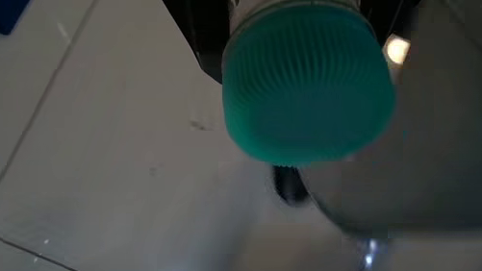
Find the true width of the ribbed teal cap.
2.9 cm
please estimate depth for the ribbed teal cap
6.4 cm
